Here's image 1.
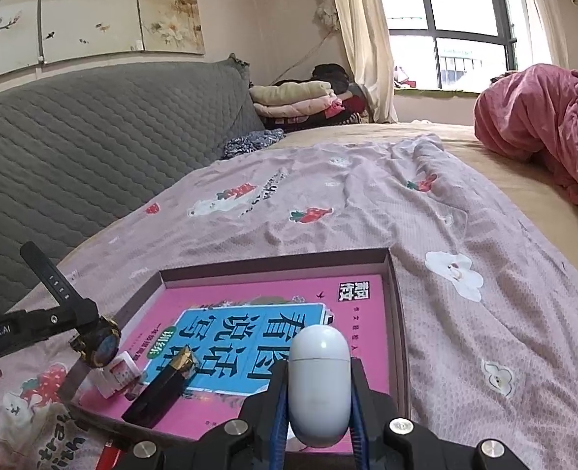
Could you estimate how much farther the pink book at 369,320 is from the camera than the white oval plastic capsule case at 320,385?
0.170 metres more distance.
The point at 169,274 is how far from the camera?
Somewhere near 0.393 metres.
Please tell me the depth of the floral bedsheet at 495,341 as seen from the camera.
Roughly 0.197 metres.
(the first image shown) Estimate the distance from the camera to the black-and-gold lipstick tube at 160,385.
Approximately 0.206 metres.
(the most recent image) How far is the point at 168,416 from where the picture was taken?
Depth: 0.197 metres.
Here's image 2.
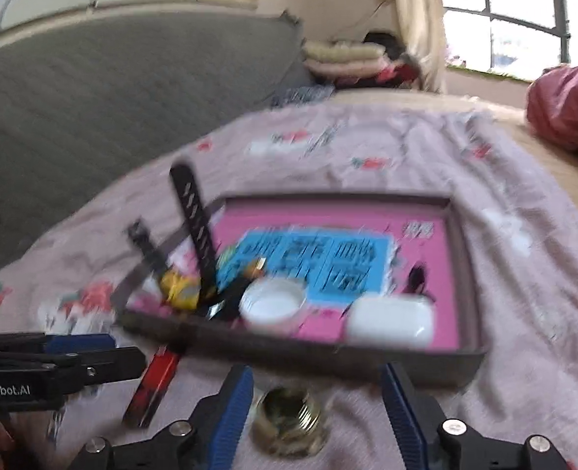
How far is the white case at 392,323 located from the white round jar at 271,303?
Estimated: 0.096 metres.
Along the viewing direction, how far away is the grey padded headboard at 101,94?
The camera is 0.672 metres from the grey padded headboard at 101,94.
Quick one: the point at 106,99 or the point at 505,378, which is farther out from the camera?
That's the point at 106,99.
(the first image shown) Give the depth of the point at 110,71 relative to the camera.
About 0.867 metres.
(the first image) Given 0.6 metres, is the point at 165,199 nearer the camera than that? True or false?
false
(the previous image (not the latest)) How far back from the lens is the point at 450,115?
The camera is 2.417 metres from the point at 450,115.
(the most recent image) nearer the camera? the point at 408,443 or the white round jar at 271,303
The point at 408,443 is closer to the camera.
